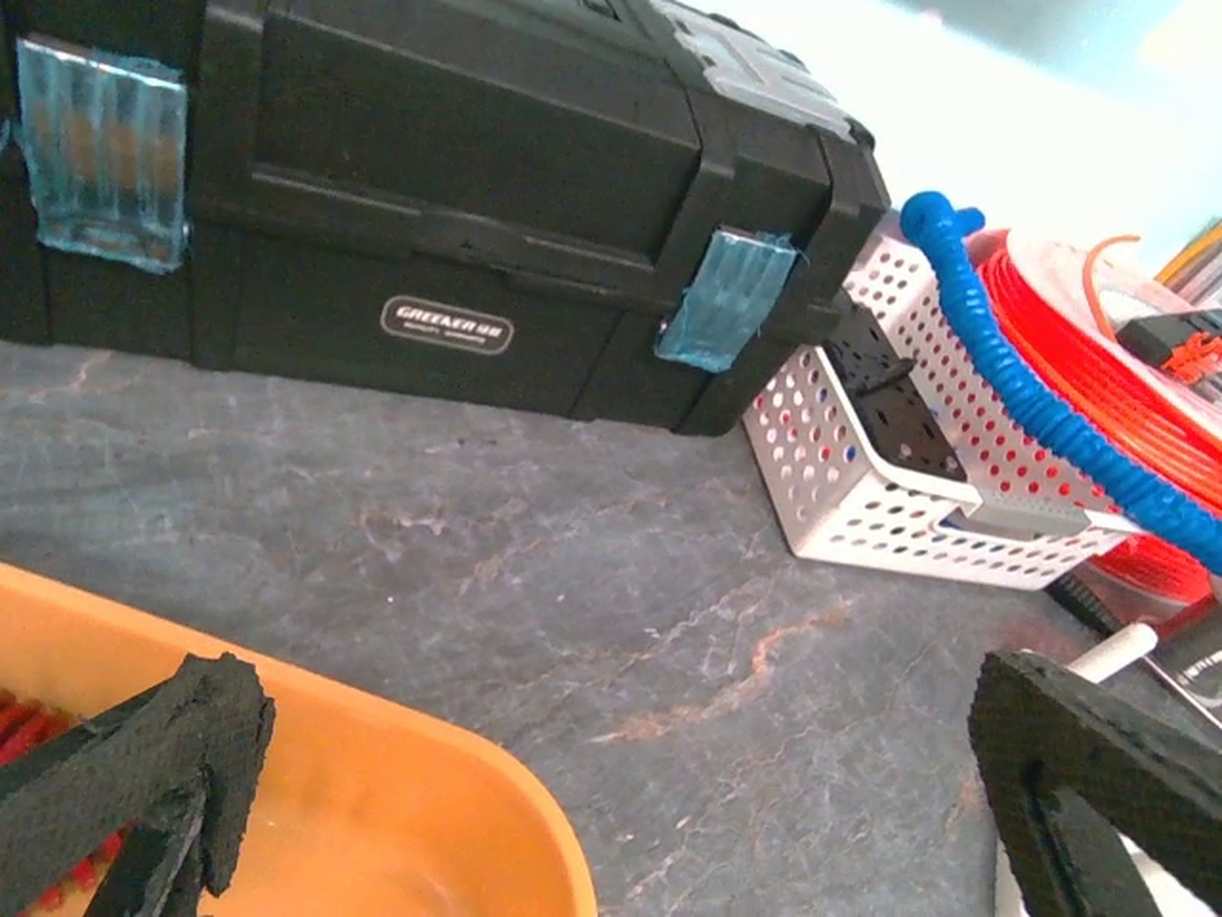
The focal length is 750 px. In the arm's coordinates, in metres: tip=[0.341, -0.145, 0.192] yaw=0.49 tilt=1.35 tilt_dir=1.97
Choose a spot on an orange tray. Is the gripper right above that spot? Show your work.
Orange tray: pixel (388, 812)
Spot straight below the gripper: below the picture
Gap right in the picture ≈ -0.019 m
Gap up in the picture ≈ 0.058 m
Picture right, in the arm's axes = (cos(yaw), sin(yaw)) = (cos(0.49), sin(0.49)) = (0.882, 0.471)
Picture up, in the arm's axes = (-sin(yaw), cos(yaw)) = (-0.471, 0.882)
Move = gap right × picture right + gap up × picture up = -0.019 × (0.882, 0.471) + 0.058 × (-0.471, 0.882) = (-0.044, 0.042) m
Goal = tip + move = (0.341, -0.145) + (-0.044, 0.042) = (0.297, -0.103) m
Distance to move = √((-0.044)² + 0.042²) = 0.061 m
Lined up (within 0.02 m)? 0.061 ≥ 0.02, so no
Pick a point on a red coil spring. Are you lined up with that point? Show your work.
Red coil spring: pixel (35, 717)
Spot straight below the gripper: below the picture
Gap right in the picture ≈ -0.127 m
Gap up in the picture ≈ 0.069 m
Picture right, in the arm's axes = (cos(yaw), sin(yaw)) = (cos(0.49), sin(0.49)) = (0.882, 0.471)
Picture up, in the arm's axes = (-sin(yaw), cos(yaw)) = (-0.471, 0.882)
Move = gap right × picture right + gap up × picture up = -0.127 × (0.882, 0.471) + 0.069 × (-0.471, 0.882) = (-0.145, 0.001) m
Goal = tip + move = (0.341, -0.145) + (-0.145, 0.001) = (0.196, -0.144) m
Distance to move = √((-0.145)² + 0.001²) = 0.145 m
Lined up (within 0.02 m)? 0.145 ≥ 0.02, so no
